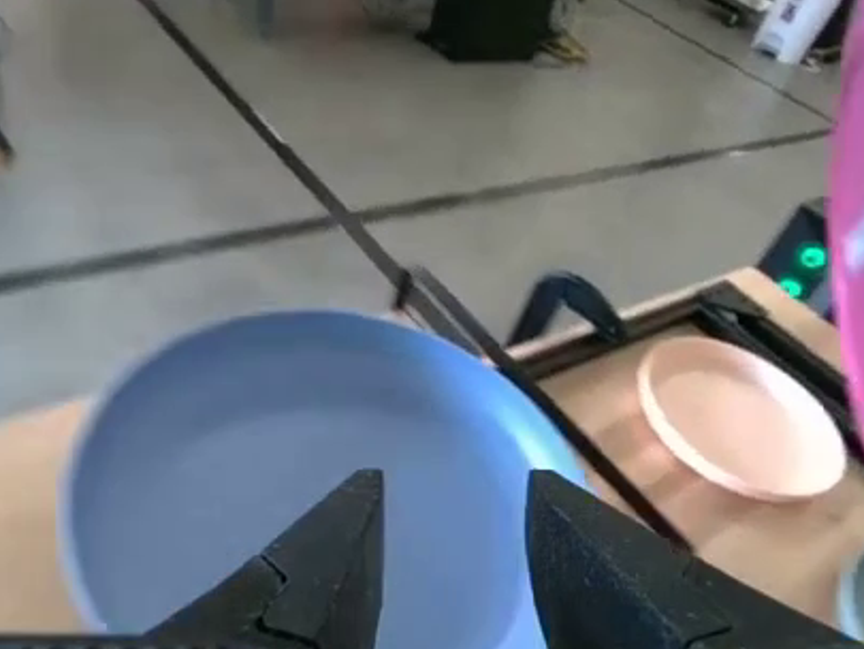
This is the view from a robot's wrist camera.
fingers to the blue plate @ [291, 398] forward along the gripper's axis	18.3 centimeters
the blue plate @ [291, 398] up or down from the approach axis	down
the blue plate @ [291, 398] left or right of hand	left
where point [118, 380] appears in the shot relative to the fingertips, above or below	above
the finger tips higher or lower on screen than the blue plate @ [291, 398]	lower
